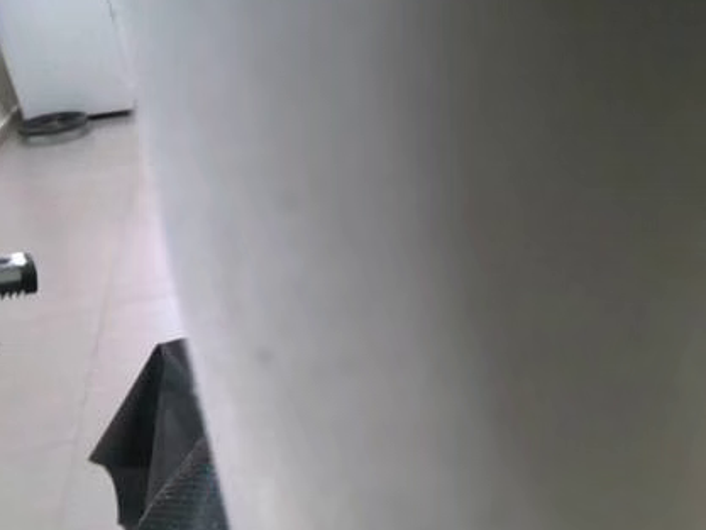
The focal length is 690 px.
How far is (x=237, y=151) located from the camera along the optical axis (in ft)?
0.152

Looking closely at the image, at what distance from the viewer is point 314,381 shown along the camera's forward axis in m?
0.050

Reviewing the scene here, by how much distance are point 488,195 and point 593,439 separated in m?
0.020

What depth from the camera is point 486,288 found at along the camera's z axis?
43mm

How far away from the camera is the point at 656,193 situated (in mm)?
40

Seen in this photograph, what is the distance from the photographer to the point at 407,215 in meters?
0.042

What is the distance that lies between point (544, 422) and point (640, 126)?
21 mm

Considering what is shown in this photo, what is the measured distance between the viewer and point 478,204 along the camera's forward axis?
1.61 inches

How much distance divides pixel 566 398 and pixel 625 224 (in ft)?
0.042

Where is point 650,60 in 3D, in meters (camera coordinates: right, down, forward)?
(0.016, -0.011, 0.037)

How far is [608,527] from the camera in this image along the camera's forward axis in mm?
51

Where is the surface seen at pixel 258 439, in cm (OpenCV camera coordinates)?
(-0.8, 1.4, 5.6)

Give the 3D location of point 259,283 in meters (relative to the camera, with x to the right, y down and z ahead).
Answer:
(-0.007, 0.001, 0.050)

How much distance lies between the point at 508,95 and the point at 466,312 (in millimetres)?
14

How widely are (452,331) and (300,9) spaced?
0.022 m

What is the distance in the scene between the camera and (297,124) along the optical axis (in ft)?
0.142

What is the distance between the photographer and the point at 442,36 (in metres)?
0.038
